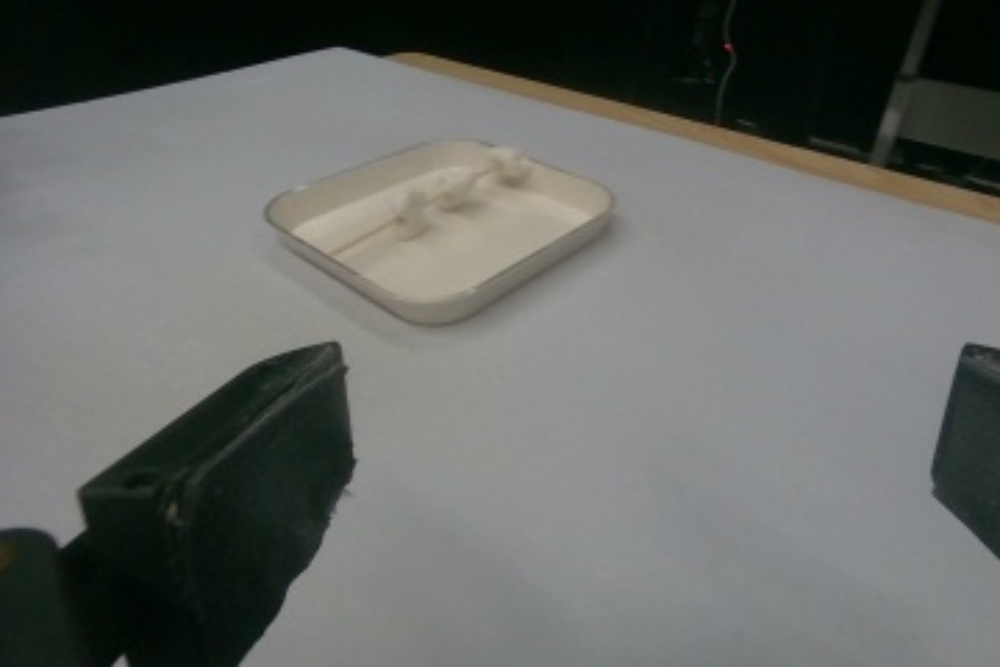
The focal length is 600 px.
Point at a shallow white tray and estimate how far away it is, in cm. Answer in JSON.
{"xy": [493, 243], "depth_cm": 33.1}
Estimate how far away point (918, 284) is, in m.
0.31
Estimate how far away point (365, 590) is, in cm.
17.8
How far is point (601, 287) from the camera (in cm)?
30.4
